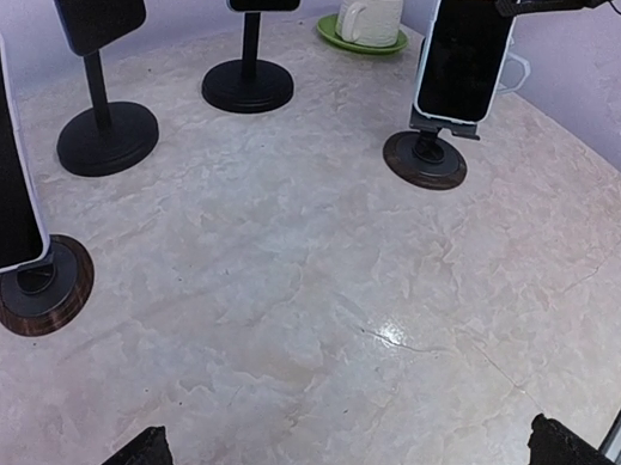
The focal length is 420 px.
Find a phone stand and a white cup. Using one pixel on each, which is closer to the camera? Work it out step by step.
Phone stand: at (418, 155), depth ≈ 43.4 cm
White cup: at (372, 6), depth ≈ 55.6 cm
Depths: 43.4 < 55.6
Closer to the camera: phone stand
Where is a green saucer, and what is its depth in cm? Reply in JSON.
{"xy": [327, 26], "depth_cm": 62.2}
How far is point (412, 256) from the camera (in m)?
0.36
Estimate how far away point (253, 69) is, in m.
0.47
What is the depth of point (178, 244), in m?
0.33
